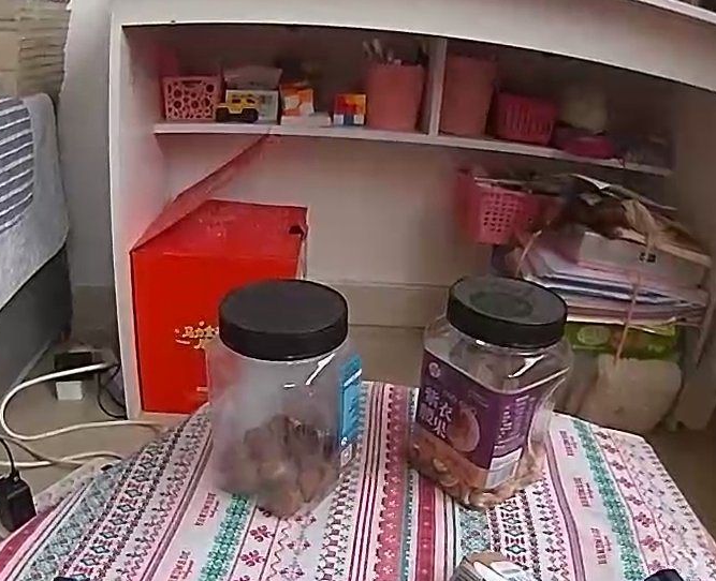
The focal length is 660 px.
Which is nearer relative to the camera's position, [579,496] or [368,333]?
[579,496]

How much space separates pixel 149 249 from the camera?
3.252 feet

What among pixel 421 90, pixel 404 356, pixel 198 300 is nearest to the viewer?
pixel 198 300

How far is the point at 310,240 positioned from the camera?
1.379 meters

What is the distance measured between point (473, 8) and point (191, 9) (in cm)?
37.3

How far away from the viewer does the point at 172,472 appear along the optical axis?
1.747ft

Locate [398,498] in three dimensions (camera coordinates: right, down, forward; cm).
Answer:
(3.3, 16.9, 51.5)

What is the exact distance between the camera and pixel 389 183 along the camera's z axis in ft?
4.426

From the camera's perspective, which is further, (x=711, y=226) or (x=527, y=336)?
(x=711, y=226)

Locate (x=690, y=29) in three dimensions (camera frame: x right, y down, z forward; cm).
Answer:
(48.9, -41.2, 84.8)

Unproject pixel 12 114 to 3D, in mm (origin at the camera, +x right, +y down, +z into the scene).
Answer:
(-537, -297, 914)

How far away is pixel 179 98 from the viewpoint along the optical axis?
1.115m

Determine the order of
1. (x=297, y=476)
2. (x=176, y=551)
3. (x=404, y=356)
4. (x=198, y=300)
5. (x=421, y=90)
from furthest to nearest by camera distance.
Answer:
(x=404, y=356) > (x=421, y=90) > (x=198, y=300) > (x=297, y=476) > (x=176, y=551)

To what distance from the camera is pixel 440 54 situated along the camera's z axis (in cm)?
109.6

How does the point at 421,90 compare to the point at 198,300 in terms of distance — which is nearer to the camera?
the point at 198,300

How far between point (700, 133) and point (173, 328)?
3.246 feet

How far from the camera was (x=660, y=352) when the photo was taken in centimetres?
104.2

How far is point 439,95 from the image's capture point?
1127 millimetres

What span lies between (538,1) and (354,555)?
0.750 meters

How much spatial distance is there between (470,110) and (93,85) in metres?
0.719

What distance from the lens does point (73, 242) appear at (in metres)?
1.275

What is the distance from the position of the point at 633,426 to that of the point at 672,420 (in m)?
0.100

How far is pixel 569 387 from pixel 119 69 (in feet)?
2.873
